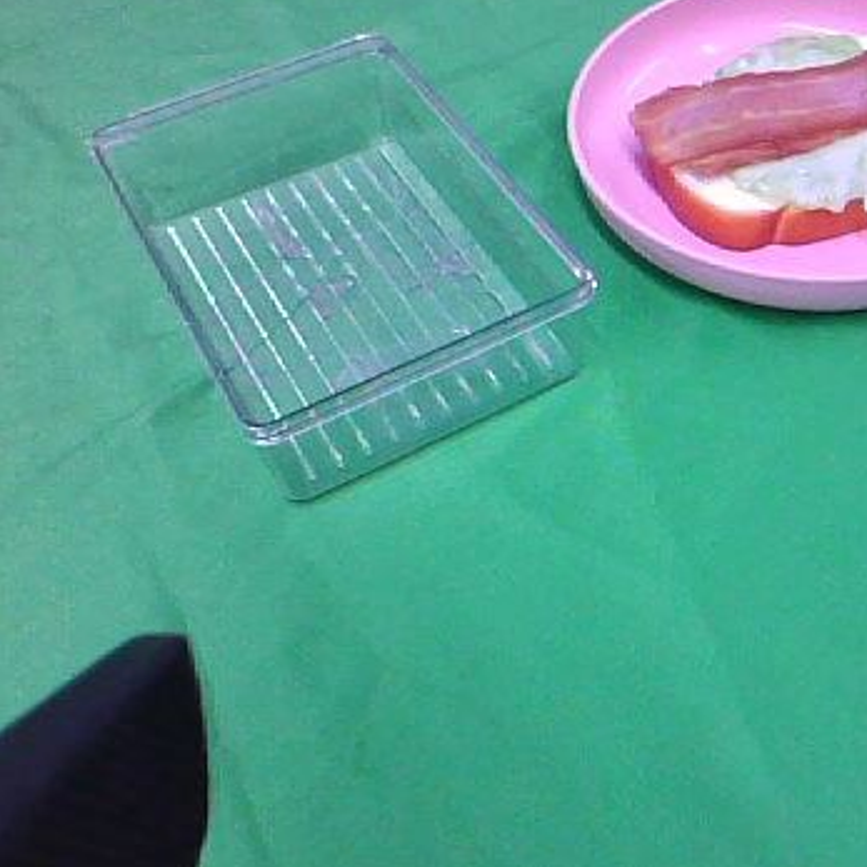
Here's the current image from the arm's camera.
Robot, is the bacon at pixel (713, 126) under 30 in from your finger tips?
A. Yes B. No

A. Yes

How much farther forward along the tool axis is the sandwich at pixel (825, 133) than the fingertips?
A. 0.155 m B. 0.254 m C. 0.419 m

C. 0.419 m

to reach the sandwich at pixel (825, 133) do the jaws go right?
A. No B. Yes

B. Yes

